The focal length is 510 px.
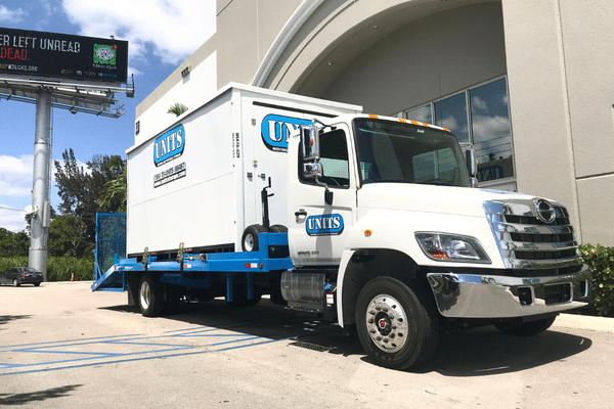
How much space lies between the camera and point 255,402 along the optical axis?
14.1ft

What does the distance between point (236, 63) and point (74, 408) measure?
20.0 metres

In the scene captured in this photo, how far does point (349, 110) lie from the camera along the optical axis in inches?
347

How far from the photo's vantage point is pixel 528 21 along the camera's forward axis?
10.4 metres

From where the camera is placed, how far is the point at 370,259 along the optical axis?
577 cm

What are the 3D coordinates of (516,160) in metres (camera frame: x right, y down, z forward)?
(4.34, -0.92, 10.55)

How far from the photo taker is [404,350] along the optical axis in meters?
5.05

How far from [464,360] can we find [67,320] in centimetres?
859

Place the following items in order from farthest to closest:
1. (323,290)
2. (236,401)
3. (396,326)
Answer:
(323,290) → (396,326) → (236,401)

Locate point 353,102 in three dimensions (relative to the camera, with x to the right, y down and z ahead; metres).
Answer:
(1.66, -3.63, 18.16)

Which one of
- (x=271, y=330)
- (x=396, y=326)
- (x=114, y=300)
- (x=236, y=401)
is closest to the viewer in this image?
(x=236, y=401)

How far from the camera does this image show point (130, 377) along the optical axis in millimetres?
5262

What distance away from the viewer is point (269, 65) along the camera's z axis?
19.7 meters

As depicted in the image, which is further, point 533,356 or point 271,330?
point 271,330

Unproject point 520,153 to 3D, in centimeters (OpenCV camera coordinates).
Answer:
(439, -104, 1046)

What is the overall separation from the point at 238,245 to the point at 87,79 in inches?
1587

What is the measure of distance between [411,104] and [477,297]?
38.5 ft

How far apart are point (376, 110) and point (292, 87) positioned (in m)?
3.53

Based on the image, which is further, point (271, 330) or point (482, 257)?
point (271, 330)

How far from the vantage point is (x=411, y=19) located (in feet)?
49.9

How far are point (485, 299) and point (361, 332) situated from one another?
1.44 m

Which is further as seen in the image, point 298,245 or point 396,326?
point 298,245

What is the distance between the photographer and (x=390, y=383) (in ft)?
15.6
